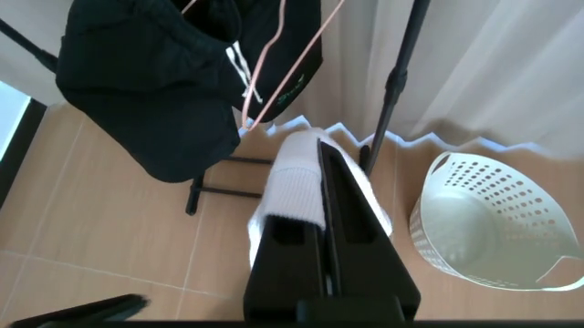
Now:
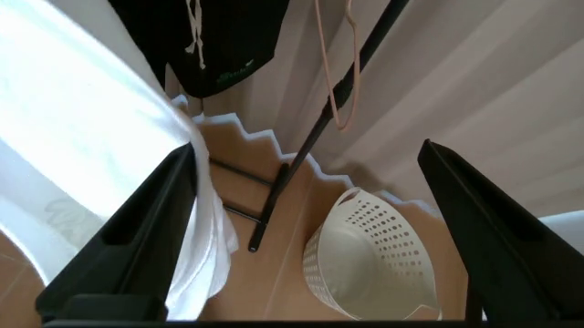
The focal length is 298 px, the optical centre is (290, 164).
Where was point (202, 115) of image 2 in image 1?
[273, 126]
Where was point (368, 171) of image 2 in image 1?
[453, 124]
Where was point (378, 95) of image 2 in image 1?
[440, 51]
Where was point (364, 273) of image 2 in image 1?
[482, 232]
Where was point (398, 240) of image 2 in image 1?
[511, 191]
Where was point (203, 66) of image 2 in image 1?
[260, 100]
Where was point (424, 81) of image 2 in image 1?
[489, 19]
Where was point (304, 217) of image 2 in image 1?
[399, 191]
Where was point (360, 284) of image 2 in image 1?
[481, 244]
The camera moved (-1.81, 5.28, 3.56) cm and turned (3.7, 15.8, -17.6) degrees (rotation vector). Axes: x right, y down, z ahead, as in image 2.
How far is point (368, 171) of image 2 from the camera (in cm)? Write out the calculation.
Same point in image 1: (453, 124)
Lens distortion: small
Without the rotation = (453, 124) rotated by (-3.7, -15.8, 17.6) degrees = (360, 180)
Shift in y = 180 - 171 = 9 px, too small to triangulate
Depth by eye ≈ 127.7 cm
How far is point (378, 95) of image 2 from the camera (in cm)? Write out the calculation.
Same point in image 1: (440, 51)
Lens distortion: small
Without the rotation = (440, 51) rotated by (-3.7, -15.8, 17.6) degrees = (367, 115)
Shift in y = 115 - 95 = 20 px
Pixels from centre = 115 - 164 = -49 px
Depth = (focal length * move down - pixels from centre * move ahead) / shift = (298 * 5.28 - (-49) * 3.56) / 20 = (1573.44 - (-174.44)) / 20 = 1747.88 / 20 = 87.4 cm
